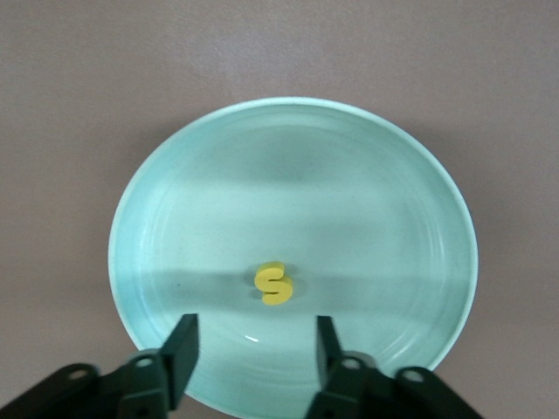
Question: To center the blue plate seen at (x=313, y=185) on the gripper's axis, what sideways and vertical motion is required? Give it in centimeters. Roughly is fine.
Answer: To line the gripper up with the blue plate seen at (x=313, y=185) in its own frame, it should move 3 centimeters to the right and 7 centimeters up.

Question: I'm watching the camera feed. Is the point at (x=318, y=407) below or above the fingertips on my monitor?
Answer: In the picture, the point at (x=318, y=407) is below the fingertips.

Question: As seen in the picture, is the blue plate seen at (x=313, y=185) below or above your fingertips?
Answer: The blue plate seen at (x=313, y=185) appears above the fingertips in the picture.

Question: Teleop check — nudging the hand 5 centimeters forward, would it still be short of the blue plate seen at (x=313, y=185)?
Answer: nope

